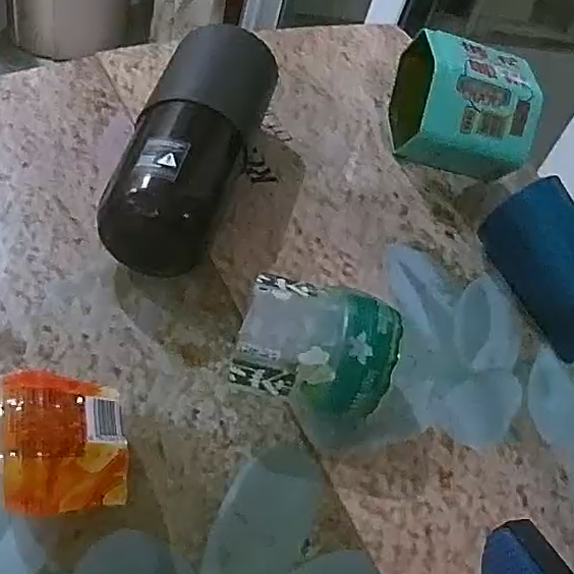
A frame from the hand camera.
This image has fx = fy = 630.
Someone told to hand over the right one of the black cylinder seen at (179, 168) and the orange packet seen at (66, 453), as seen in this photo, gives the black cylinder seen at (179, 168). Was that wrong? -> No.
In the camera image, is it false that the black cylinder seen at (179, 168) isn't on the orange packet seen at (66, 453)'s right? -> Yes.
